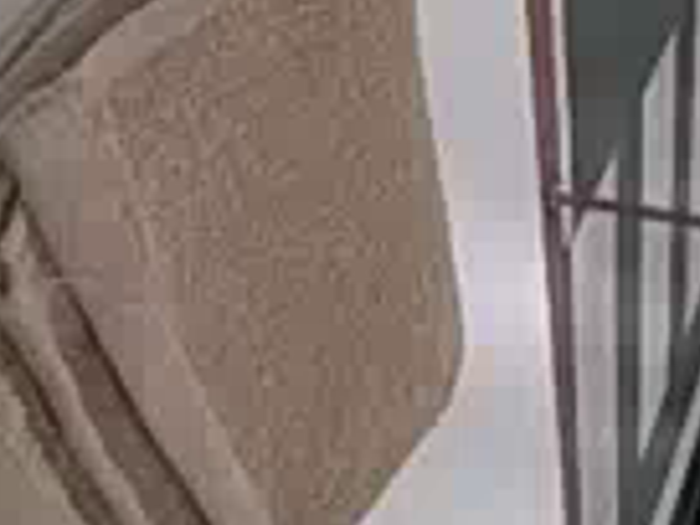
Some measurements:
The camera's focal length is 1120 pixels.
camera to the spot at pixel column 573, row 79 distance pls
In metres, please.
3.69
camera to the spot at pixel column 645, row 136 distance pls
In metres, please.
4.81
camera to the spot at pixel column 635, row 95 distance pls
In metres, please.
4.51
